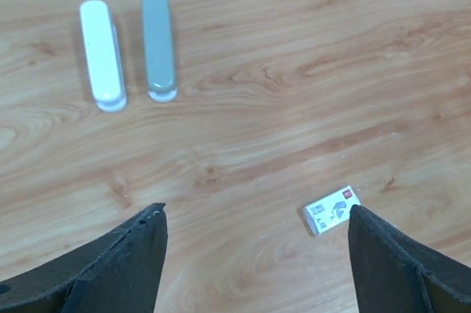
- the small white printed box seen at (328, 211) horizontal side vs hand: right
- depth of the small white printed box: 414 millimeters
